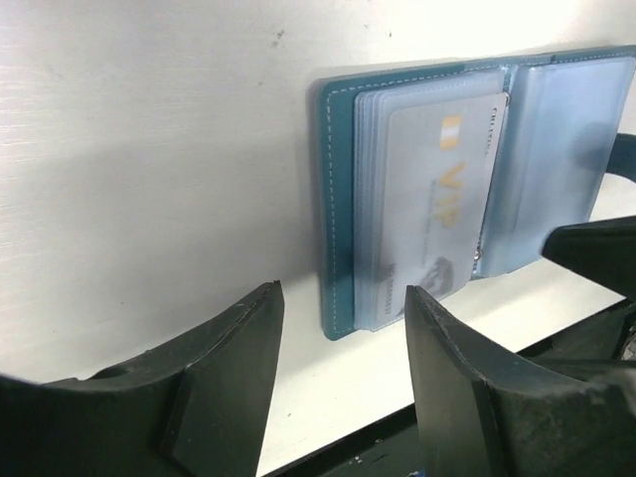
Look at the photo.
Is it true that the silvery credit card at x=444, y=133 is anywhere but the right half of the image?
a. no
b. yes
a
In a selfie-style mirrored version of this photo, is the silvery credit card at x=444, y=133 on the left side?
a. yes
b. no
a
